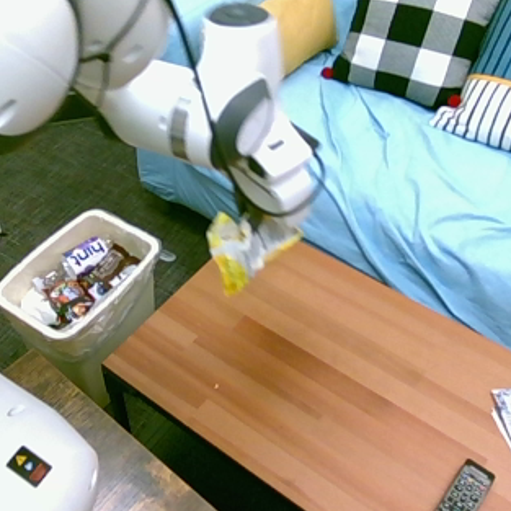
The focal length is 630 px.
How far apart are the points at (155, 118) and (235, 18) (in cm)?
13.1
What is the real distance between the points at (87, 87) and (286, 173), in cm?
33.2
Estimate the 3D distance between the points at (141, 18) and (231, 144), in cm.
23.4
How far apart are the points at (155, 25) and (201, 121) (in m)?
0.193
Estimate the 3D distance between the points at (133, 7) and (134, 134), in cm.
25.9
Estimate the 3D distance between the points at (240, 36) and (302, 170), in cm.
18.8
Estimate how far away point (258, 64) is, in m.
0.664
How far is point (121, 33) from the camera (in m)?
0.425
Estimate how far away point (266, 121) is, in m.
0.692
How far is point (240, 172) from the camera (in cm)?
82.3
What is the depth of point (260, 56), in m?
0.662
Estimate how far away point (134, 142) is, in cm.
69.4
